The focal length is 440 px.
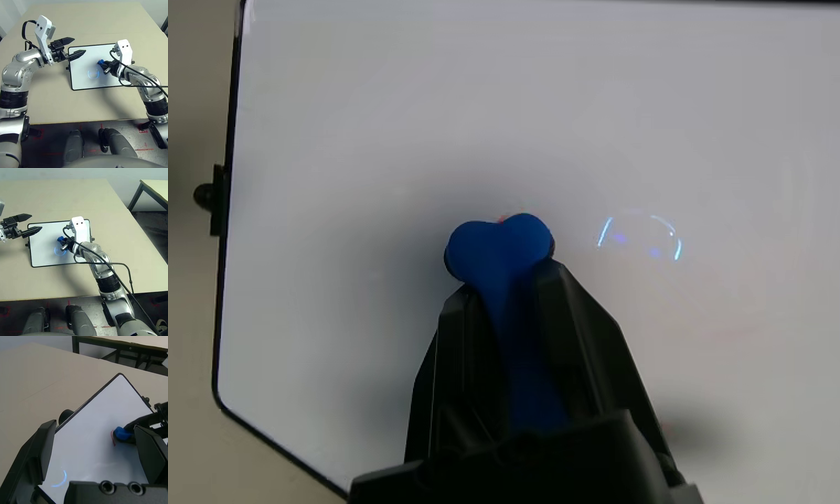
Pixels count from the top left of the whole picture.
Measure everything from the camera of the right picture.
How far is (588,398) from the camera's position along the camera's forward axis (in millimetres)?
82

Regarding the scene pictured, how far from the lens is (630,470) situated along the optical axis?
60 mm

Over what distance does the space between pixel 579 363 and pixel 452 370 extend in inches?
1.07

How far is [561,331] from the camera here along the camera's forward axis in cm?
9.5

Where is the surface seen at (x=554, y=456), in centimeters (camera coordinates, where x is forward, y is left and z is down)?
(6.4, -0.8, 3.0)

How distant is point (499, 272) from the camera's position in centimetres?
12.1

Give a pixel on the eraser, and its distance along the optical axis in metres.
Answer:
(500,251), 0.124 metres

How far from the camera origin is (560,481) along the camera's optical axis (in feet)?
0.202

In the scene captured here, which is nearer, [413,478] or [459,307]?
[413,478]

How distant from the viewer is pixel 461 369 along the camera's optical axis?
9.2cm

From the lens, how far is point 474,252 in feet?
0.409

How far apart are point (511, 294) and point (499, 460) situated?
0.056 meters

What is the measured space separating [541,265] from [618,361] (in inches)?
1.51

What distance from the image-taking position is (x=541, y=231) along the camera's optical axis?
0.420ft

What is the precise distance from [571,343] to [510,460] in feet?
0.101

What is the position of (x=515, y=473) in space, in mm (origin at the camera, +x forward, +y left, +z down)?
(64, -2, 33)

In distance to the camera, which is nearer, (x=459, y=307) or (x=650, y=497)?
(x=650, y=497)
